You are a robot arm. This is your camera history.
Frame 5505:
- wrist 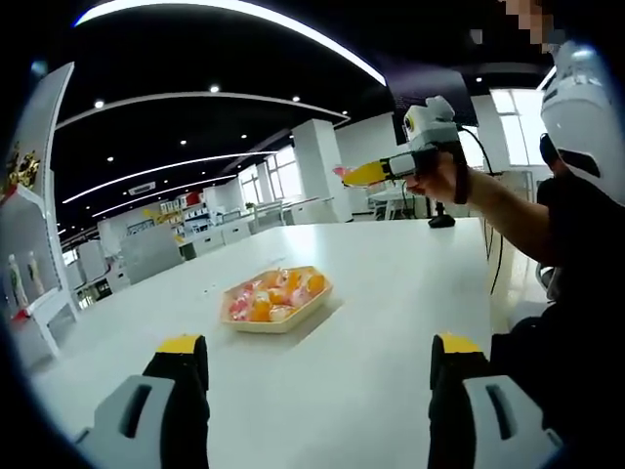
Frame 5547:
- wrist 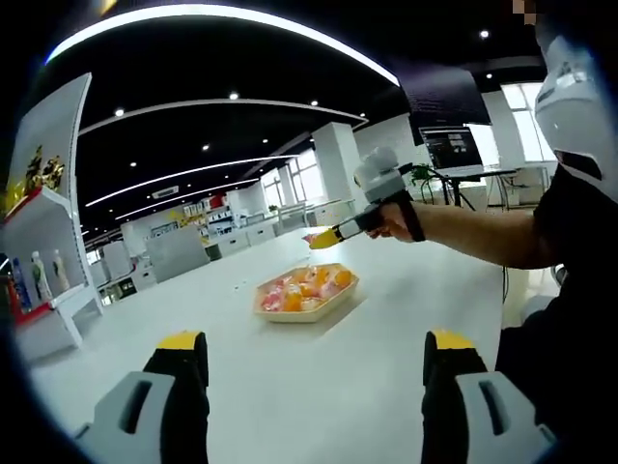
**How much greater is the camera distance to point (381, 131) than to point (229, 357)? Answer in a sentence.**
The gap is 4346 millimetres.

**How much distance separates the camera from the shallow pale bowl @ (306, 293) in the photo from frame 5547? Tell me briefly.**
Roughly 362 millimetres from the viewpoint.

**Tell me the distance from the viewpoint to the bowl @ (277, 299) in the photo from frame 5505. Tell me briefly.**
Approximately 331 millimetres.

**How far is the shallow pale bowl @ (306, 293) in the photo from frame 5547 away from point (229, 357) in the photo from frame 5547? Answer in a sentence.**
My estimate is 178 millimetres.

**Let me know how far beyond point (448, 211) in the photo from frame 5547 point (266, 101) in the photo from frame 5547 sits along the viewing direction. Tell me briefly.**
Close to 2490 millimetres.

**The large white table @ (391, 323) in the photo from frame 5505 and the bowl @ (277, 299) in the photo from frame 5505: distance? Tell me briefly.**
~185 millimetres

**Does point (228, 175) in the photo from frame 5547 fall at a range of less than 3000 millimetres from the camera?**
no

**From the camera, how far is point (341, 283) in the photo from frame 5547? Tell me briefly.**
368 millimetres.

